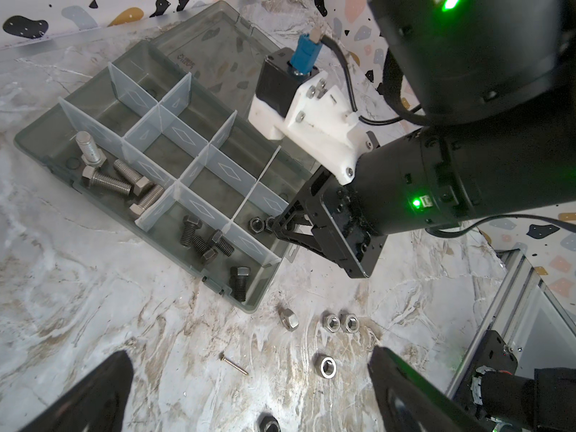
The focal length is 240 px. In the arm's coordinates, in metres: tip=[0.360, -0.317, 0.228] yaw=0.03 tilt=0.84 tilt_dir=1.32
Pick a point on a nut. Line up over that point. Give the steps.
Nut: at (289, 320)
Where the gripper would land: (196, 333)
Offset right in the picture ~ 0.111 m
Offset up in the picture ~ 0.013 m
Picture right, in the arm's axes = (cos(yaw), sin(yaw)) = (cos(0.03), sin(0.03)) = (1.000, 0.030)
Picture up, in the arm's axes = (-sin(yaw), cos(yaw)) = (-0.030, 1.000)
Move = offset right * picture right + offset up * picture up = 0.111 * (1.000, 0.030) + 0.013 * (-0.030, 1.000) = (0.111, 0.016) m
New position = tip + move = (0.360, -0.317) + (0.111, 0.016) = (0.471, -0.301) m
Length of the move = sqrt(0.111**2 + 0.016**2) = 0.112 m
Already lined up (within 0.02 m)? 0.112 >= 0.02, so no
